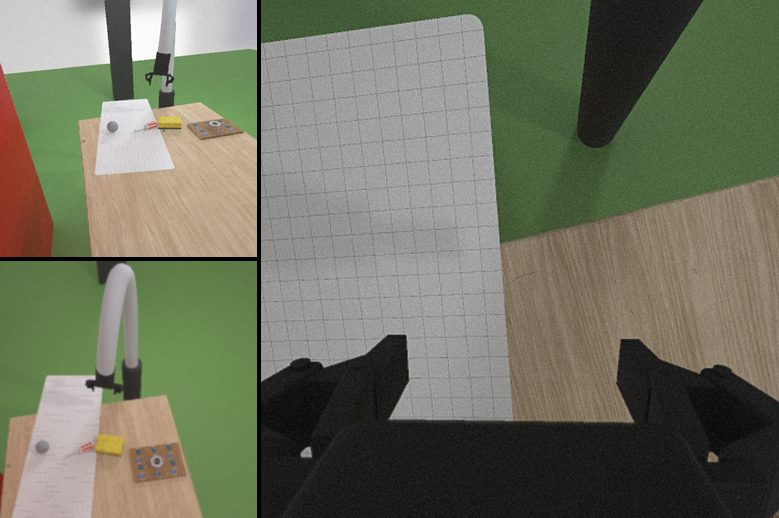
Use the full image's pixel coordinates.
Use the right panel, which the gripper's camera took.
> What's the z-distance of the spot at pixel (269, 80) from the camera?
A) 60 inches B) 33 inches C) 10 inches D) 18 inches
C) 10 inches
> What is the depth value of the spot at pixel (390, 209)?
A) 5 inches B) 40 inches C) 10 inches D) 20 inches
C) 10 inches
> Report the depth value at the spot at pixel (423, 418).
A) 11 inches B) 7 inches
A) 11 inches
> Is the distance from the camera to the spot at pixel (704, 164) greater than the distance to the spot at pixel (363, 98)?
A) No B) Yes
B) Yes
